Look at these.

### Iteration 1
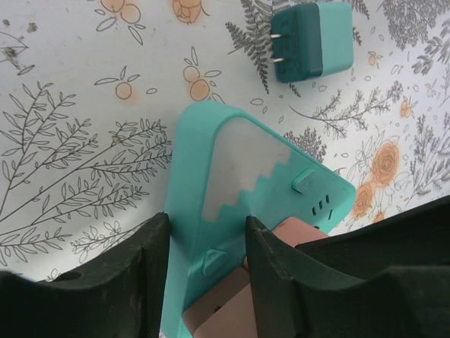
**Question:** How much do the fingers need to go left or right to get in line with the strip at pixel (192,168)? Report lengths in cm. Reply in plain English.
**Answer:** 0.6 centimeters to the left to line up with the strip at pixel (192,168).

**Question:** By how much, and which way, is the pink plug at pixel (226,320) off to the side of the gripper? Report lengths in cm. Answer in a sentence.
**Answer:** That's 0.9 centimeters to the right.


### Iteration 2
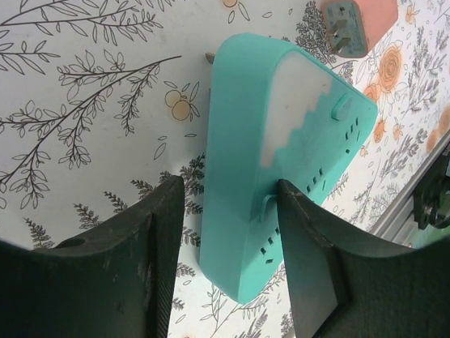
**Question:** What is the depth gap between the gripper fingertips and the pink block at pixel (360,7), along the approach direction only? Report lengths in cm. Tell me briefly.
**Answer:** Still 9.8 centimeters.


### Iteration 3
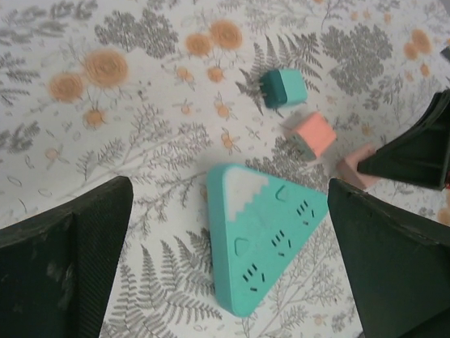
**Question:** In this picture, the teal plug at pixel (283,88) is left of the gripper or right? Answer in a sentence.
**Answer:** I'd say right.

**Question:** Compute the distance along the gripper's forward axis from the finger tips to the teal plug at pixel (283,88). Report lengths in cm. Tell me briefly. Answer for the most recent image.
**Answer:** Approximately 19.8 centimeters.

